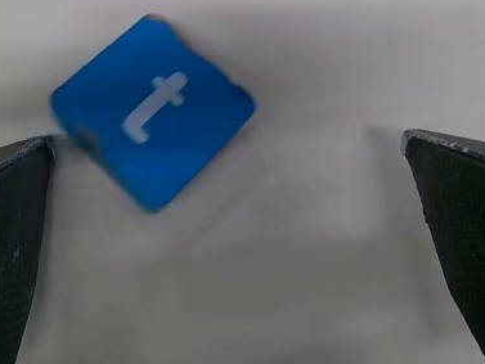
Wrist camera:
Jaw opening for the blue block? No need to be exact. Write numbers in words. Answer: thirty millimetres
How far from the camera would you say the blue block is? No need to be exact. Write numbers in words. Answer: one hundred millimetres
